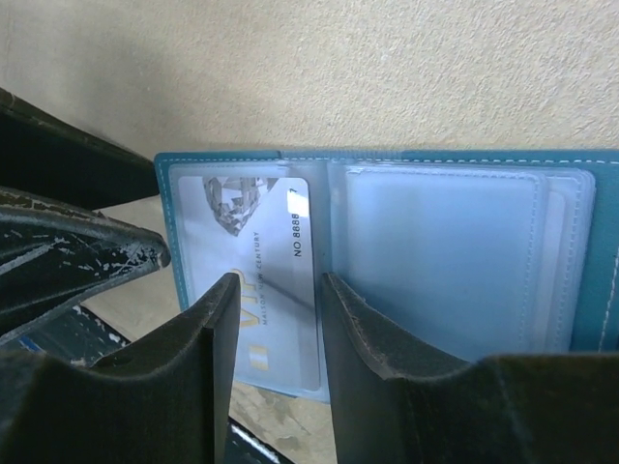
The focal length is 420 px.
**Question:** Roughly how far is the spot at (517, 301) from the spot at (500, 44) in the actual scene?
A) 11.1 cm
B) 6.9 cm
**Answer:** B

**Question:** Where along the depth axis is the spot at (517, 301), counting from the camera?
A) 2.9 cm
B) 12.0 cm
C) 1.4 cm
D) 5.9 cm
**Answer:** B

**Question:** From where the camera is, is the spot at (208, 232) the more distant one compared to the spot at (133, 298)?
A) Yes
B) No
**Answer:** B

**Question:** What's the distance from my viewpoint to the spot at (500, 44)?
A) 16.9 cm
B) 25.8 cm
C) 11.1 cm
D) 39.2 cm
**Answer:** C

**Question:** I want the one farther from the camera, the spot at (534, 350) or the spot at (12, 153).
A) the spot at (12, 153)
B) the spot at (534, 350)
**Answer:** A

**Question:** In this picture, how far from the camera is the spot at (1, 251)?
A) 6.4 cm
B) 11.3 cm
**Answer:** B

